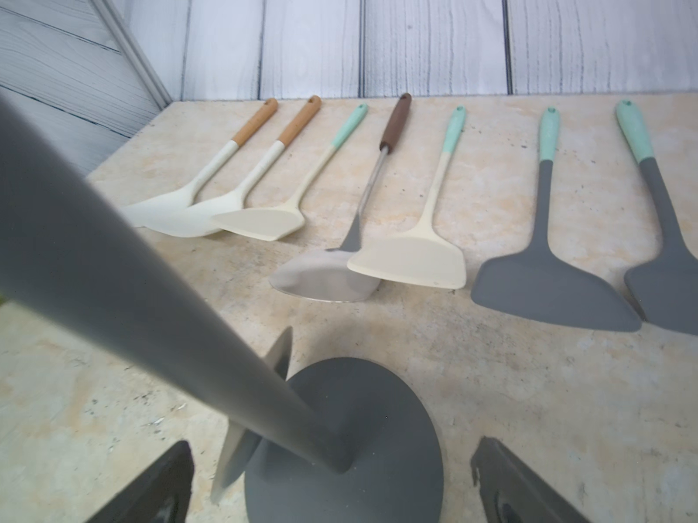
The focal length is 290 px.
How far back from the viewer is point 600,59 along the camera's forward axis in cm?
37.7

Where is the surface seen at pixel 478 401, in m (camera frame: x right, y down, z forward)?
(0.090, 0.092, 0.205)

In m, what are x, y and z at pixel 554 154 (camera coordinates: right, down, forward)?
(0.214, -0.103, 0.322)

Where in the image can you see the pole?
(152, 294)

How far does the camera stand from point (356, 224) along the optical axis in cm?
31.6

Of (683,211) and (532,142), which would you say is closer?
(683,211)

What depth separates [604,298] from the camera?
20.4 cm

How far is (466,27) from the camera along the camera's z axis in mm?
410

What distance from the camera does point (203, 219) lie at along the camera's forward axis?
35.8cm

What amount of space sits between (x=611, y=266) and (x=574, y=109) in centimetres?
21.9

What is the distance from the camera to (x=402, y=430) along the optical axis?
0.655ft

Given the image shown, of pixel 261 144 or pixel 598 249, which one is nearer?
pixel 598 249

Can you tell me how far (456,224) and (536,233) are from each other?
6.8 cm

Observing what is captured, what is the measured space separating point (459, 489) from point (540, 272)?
0.526 feet

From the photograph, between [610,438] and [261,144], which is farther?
[261,144]

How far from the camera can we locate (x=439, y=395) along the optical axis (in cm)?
21.1

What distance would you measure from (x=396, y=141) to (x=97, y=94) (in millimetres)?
613

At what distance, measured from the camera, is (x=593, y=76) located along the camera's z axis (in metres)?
0.390
